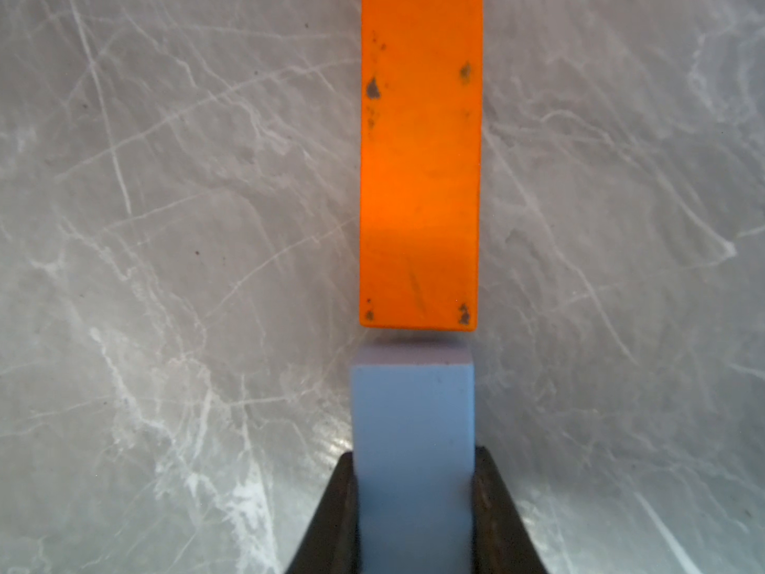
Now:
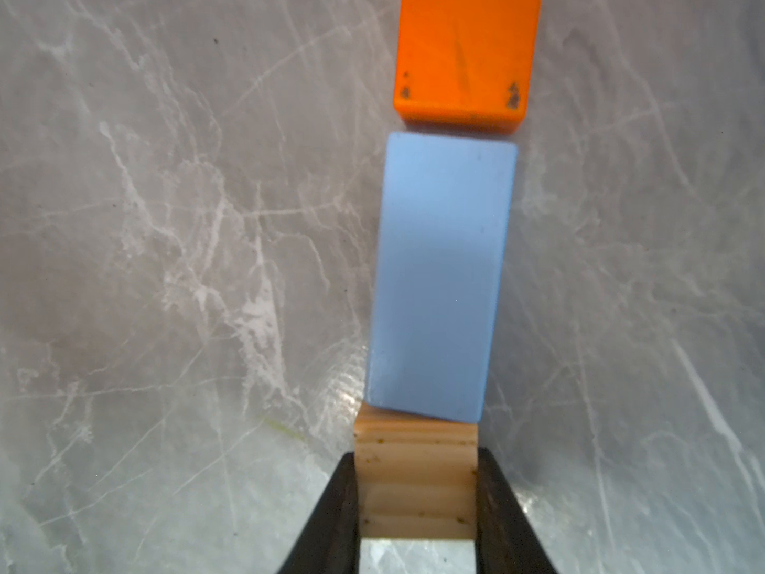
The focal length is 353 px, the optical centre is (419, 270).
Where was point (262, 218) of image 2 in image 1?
[248, 406]
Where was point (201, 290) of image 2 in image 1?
[192, 478]
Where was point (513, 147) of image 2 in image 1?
[469, 365]
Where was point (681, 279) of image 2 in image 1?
[636, 437]
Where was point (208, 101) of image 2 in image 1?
[193, 305]
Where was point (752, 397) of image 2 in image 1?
[716, 541]
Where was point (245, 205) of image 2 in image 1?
[231, 396]
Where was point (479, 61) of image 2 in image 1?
[431, 286]
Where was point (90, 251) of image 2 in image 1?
[82, 447]
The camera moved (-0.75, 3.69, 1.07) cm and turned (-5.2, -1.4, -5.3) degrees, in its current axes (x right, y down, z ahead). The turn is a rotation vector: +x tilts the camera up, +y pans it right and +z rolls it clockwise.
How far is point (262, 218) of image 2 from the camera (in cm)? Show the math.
In image 1: (248, 406)
Lens distortion: small, but non-square pixels can throw off triangulation
Estimated depth ~ 9.8 cm
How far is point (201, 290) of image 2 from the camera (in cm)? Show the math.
In image 1: (192, 478)
Lens distortion: small, but non-square pixels can throw off triangulation
Estimated depth ~ 10.3 cm
